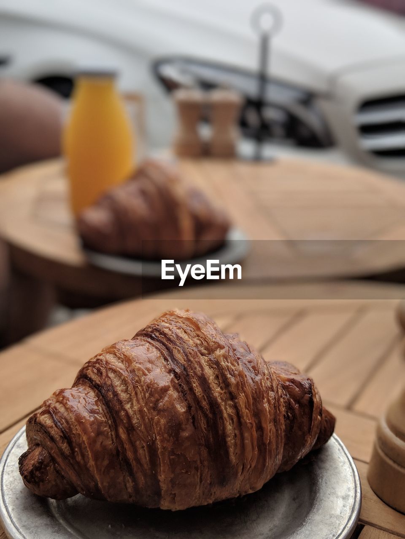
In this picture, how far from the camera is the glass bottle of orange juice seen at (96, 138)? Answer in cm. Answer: 98 cm
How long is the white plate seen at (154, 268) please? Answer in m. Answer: 0.15 m
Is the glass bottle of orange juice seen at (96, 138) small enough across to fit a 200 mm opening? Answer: yes
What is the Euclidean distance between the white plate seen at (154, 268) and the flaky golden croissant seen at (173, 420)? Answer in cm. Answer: 34 cm
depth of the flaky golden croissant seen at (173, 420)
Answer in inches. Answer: 22 in
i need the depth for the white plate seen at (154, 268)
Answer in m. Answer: 0.88 m
